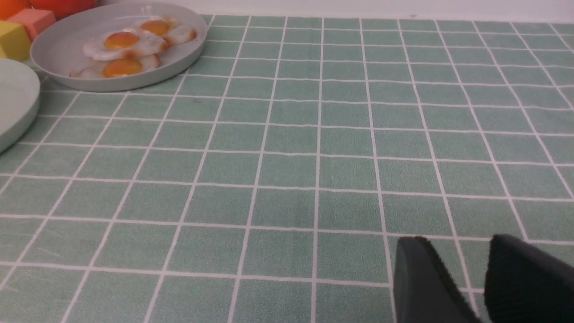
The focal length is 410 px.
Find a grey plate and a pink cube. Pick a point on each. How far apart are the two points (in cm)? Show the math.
Grey plate: pixel (58, 57), depth ~ 44.9 cm
Pink cube: pixel (36, 19), depth ~ 45.6 cm
Difference in the image plane ~ 5.4 cm
Depth difference = 45.6 - 44.9 = 0.7 cm
Straight-line distance = sqrt(difference in the image plane**2 + depth difference**2) = sqrt(5.4**2 + 0.7**2) = 5.4 cm
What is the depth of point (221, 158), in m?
0.34
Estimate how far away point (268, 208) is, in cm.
30.0
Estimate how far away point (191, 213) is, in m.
0.30
